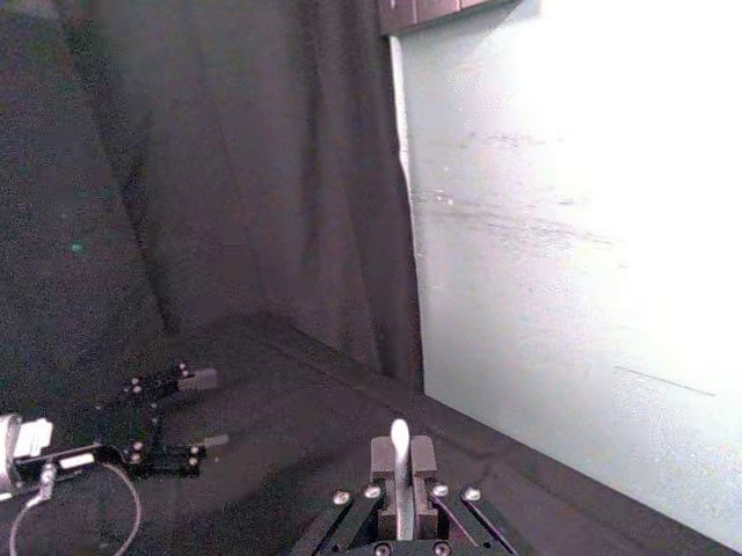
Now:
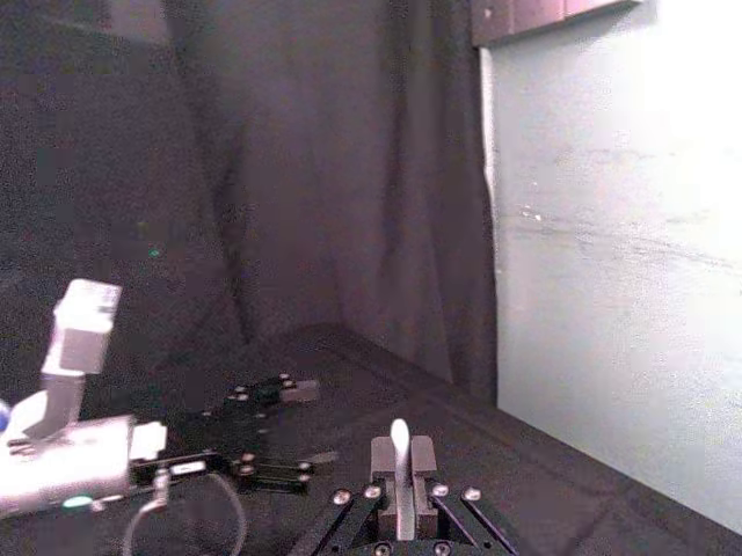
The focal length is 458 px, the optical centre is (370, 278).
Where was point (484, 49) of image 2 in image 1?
[393, 37]
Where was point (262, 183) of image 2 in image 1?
[174, 175]
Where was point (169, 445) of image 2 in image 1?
[56, 440]
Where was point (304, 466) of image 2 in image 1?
[194, 450]
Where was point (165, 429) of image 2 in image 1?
[51, 425]
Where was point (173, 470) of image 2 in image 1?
[61, 465]
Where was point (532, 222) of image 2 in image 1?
[446, 207]
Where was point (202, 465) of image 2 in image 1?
[91, 457]
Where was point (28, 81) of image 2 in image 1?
out of view
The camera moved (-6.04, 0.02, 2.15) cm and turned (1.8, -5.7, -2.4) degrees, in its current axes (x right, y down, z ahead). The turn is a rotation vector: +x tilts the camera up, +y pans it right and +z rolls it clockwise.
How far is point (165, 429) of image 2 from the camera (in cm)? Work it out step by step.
In image 1: (51, 425)
Lens distortion: small
Corrected for the turn = (51, 425) rotated by (-1.8, 5.7, 2.4) degrees = (106, 420)
Parallax in x = 106 - 165 = -59 px
Pixels from centre = 106 - 370 = -264 px
Depth = (focal length * move right - pixels from centre * move ahead) / parallax = (458 * (-6.04) - (-264) * 2.15) / (-59) = (-2766.32 - (-567.6)) / (-59) = -2198.72 / (-59) = 37.3 cm
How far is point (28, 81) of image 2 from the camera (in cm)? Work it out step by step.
In image 1: out of view, so can't triangulate
Depth by eye: about 60.0 cm
